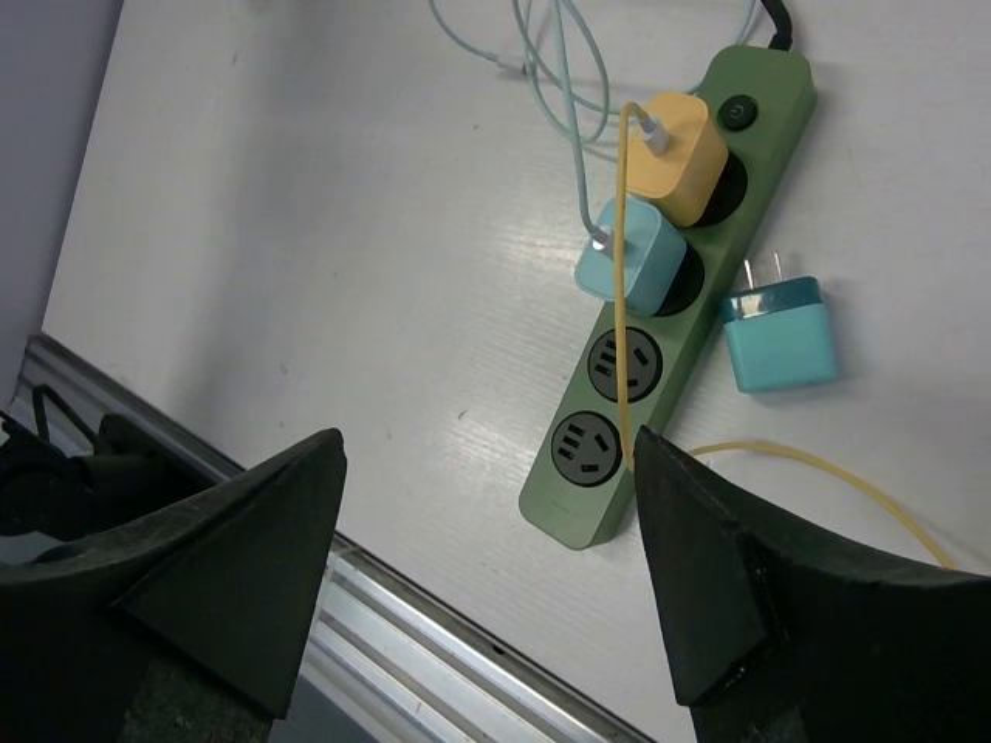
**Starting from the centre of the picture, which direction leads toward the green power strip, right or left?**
right

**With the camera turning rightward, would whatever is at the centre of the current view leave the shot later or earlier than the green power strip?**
earlier

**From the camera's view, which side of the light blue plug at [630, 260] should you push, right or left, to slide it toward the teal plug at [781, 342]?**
left

